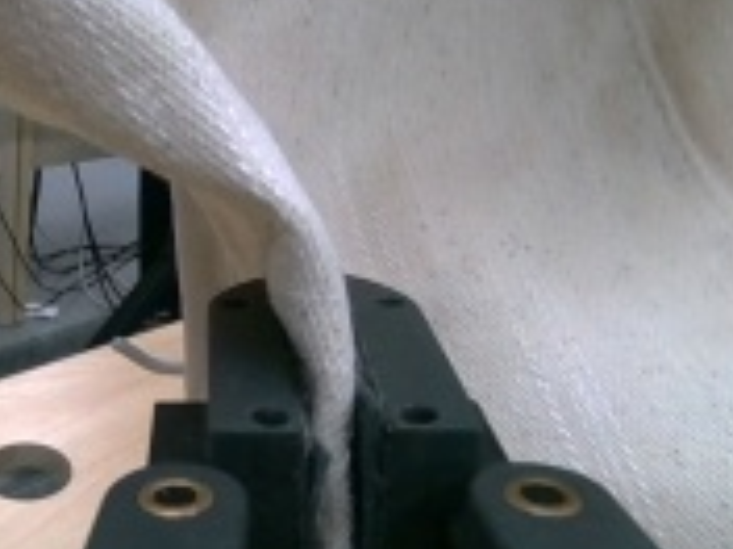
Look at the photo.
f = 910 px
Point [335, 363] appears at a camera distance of 9.3 centimetres.
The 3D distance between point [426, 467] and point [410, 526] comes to 0.6 centimetres.
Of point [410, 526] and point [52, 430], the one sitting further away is point [52, 430].
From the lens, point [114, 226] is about 200.7 centimetres away.
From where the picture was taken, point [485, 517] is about 7.1 centimetres away.
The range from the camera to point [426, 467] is 8.1 centimetres.
